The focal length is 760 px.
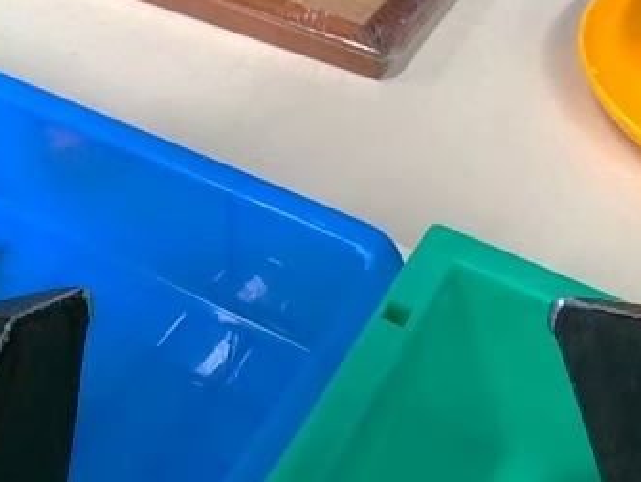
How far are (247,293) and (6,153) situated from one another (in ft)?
0.331

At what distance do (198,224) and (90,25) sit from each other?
0.201 meters

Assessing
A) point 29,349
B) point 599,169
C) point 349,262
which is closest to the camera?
point 29,349

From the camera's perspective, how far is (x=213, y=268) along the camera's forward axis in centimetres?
24.7

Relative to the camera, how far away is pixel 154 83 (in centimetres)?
35.9

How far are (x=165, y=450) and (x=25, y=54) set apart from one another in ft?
0.767

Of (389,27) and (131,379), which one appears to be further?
(389,27)

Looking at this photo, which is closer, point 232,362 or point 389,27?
point 232,362

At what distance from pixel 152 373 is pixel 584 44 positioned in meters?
0.254

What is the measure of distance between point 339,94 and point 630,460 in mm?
294

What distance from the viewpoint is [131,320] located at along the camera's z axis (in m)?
0.256

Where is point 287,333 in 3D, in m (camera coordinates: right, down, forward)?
(-0.011, 0.031, 0.251)

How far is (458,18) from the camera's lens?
40.6cm

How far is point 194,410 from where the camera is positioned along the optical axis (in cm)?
23.3

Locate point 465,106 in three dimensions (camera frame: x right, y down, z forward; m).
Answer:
(0.067, -0.062, 0.362)

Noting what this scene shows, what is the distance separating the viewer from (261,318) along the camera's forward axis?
0.252 metres

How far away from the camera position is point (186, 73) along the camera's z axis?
365 millimetres

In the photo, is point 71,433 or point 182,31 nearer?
point 71,433

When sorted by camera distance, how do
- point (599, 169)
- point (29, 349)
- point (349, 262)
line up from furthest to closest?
point (599, 169) → point (349, 262) → point (29, 349)

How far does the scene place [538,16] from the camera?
41.1 centimetres

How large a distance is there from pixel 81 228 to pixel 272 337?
0.083 m

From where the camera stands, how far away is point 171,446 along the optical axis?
224 mm

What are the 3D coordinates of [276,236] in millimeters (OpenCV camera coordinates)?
(-13, -1, 221)
